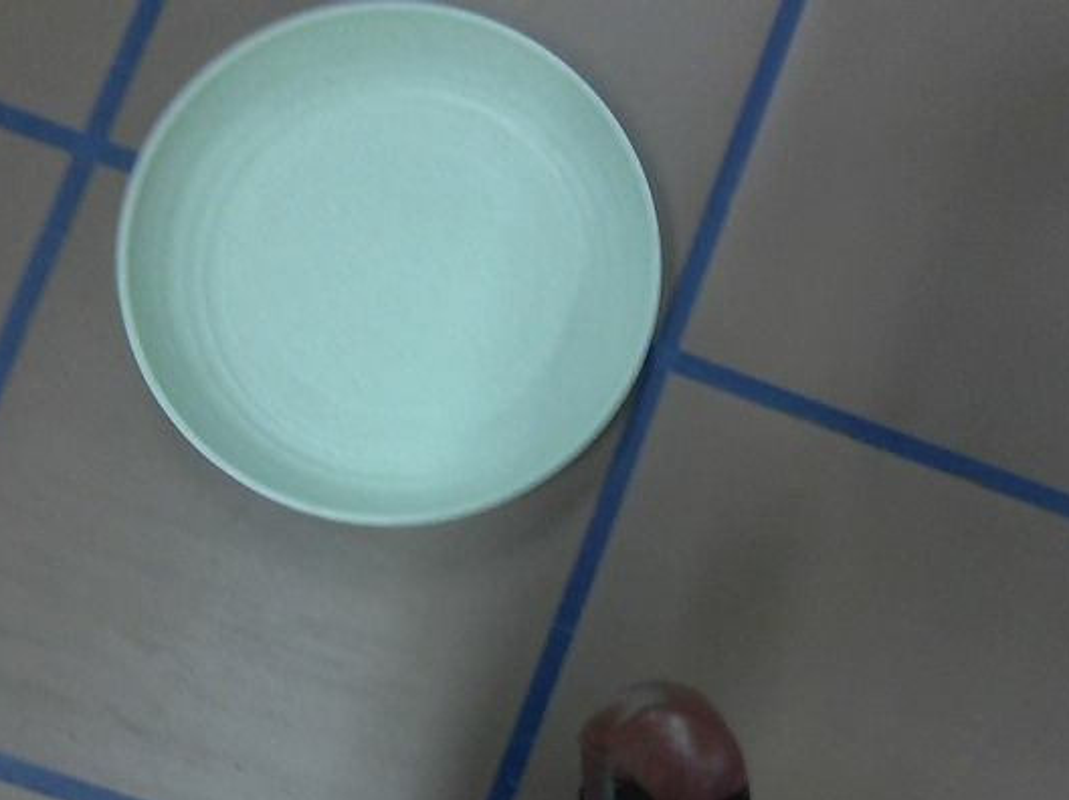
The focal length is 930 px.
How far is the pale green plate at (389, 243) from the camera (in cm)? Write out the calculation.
Physical span ~ 19.8 cm
Edge pixels: (118, 263), (659, 263)
Apparent span = 659 - 118 = 541 px
Depth = focal length * physical span / apparent span = 930 * 19.8 / 541 = 34.0 cm
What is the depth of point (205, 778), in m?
0.363
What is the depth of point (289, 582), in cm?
36.7
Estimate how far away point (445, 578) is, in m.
0.371
